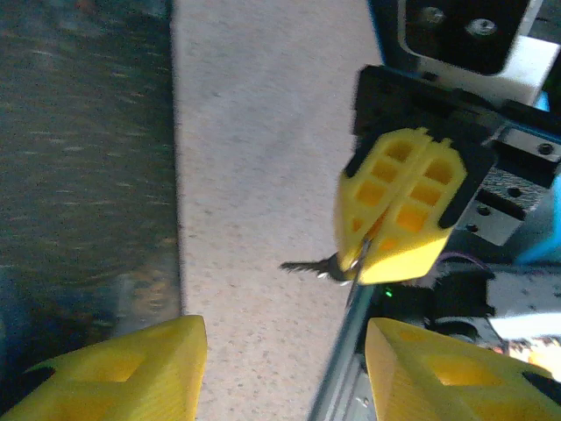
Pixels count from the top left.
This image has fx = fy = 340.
distance from camera to the surface at (131, 32)? Roughly is fine.
Answer:
approx. 10 centimeters
Estimate the distance from the camera to the surface at (145, 250). Roughly is fine.
Answer:
approx. 10 centimeters
Camera distance of the surface at (259, 306)? Roughly is fine.
Answer:
approx. 28 centimeters
What distance is the surface at (348, 331) from the camera at? Roughly is fine.
Answer:
approx. 42 centimeters
Which object lies further away from the lens, the surface at (224, 142) or the surface at (92, 224)?
Answer:
the surface at (224, 142)
Please report the distance between the lens and the surface at (143, 151). Roughly is fine.
Answer:
approx. 11 centimeters
Could you tell me how far apart the surface at (131, 32) and the surface at (224, 142) really are? Roughly is fine.
Answer:
approx. 15 centimeters
